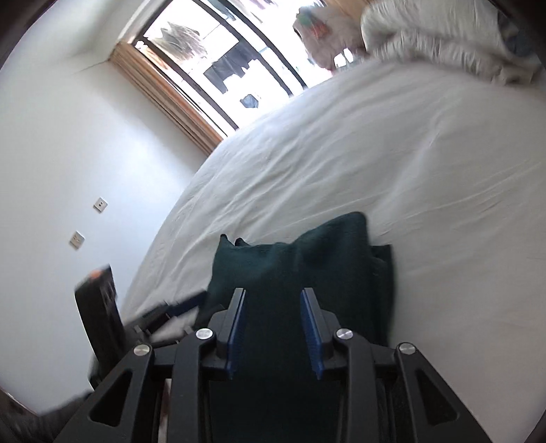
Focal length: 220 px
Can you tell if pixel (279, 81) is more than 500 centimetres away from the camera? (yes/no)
no
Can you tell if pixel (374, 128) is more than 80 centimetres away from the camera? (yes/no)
no
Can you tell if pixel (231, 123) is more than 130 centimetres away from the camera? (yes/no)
yes
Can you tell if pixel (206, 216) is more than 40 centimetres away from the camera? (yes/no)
yes
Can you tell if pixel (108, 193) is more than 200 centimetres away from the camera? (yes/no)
no
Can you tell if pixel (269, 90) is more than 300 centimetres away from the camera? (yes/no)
no
